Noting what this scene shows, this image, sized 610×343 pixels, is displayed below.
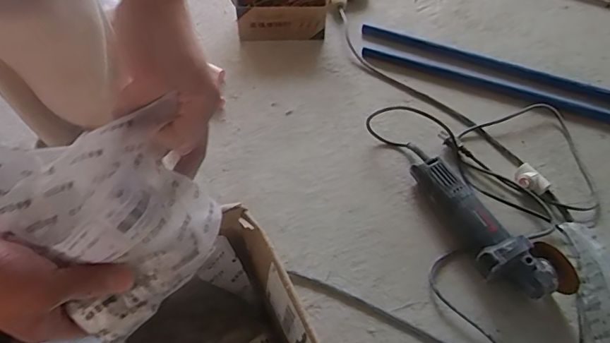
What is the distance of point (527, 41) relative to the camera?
97.4cm

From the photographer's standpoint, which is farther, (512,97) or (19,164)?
(512,97)

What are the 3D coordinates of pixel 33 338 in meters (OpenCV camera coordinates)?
(-0.212, 0.131, 0.358)

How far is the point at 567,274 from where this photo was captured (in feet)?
2.097

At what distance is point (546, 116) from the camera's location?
86.3 cm

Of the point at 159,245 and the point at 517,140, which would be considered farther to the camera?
the point at 517,140

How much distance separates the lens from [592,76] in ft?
2.984

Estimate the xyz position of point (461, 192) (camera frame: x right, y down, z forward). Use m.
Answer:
(0.244, 0.032, 0.713)

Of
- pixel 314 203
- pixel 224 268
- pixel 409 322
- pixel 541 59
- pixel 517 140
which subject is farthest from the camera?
pixel 541 59

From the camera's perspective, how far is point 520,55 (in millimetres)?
956

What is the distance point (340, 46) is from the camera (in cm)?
95.4

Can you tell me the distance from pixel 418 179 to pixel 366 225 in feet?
0.383

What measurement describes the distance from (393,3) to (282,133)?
45.1 centimetres

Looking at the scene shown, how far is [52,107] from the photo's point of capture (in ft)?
1.819

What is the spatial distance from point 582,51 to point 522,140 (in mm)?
304

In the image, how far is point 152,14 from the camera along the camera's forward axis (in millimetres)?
337

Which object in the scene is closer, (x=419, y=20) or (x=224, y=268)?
(x=224, y=268)

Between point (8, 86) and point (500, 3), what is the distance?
992mm

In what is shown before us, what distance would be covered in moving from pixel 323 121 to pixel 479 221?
330 mm

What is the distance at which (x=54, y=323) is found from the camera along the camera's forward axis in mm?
363

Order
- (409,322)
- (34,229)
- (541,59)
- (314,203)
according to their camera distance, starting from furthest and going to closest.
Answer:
(541,59)
(314,203)
(409,322)
(34,229)

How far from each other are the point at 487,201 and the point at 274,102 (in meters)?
0.425

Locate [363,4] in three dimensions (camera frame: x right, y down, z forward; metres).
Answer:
(0.132, -0.375, 1.028)
